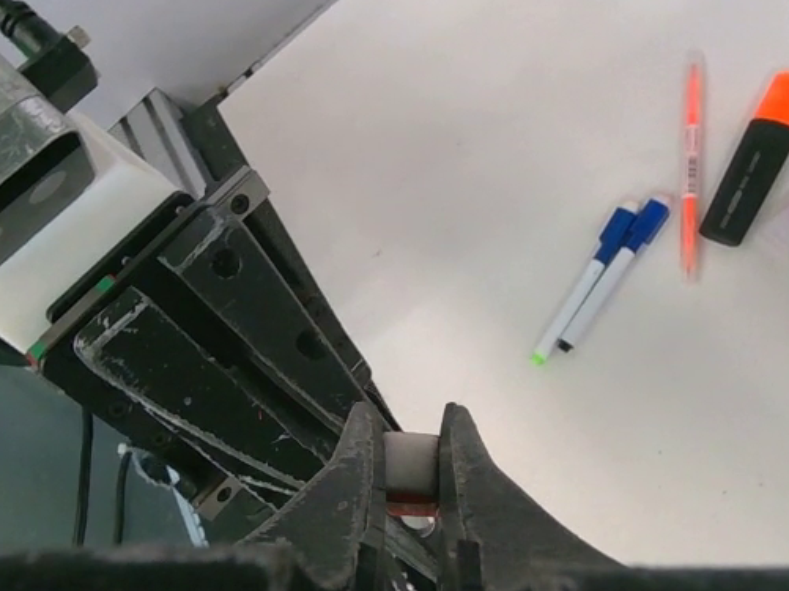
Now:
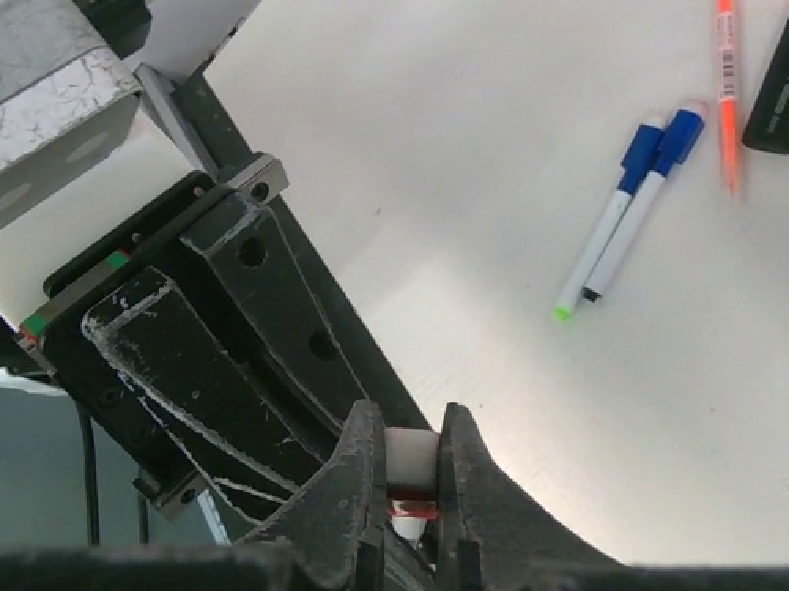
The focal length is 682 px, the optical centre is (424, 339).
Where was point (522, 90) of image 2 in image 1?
[518, 164]
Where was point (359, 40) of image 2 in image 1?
[373, 99]
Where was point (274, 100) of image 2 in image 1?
[287, 140]
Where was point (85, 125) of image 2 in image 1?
moved
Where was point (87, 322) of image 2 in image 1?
moved
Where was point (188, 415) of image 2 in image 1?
moved
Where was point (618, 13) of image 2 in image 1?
[605, 112]
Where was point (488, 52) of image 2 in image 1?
[491, 128]
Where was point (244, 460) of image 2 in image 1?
moved
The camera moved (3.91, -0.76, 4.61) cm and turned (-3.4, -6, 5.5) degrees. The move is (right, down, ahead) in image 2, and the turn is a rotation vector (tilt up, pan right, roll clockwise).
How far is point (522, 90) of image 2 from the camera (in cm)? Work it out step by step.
Same point in image 1: (518, 164)
Lens distortion: small
With the camera's turn undone = (518, 164) rotated by (3.4, 6, -5.5) degrees = (574, 104)
Parallax in x = 574 - 522 = 52 px
Pixels from centre = 574 - 424 = 150 px
Depth = (focal length * move right - pixels from centre * move ahead) / parallax = (682 * 3.91 - 150 * 4.61) / 52 = (2666.62 - 691.5) / 52 = 1975.12 / 52 = 38.0 cm
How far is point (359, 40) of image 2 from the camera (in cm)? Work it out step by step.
Same point in image 1: (373, 99)
Lens distortion: small
With the camera's turn undone = (373, 99) rotated by (3.4, 6, -5.5) degrees = (419, 56)
Parallax in x = 419 - 359 = 60 px
Pixels from centre = 419 - 424 = -5 px
Depth = (focal length * move right - pixels from centre * move ahead) / parallax = (682 * 3.91 - (-5) * 4.61) / 60 = (2666.62 - (-23.05)) / 60 = 2689.67 / 60 = 44.8 cm
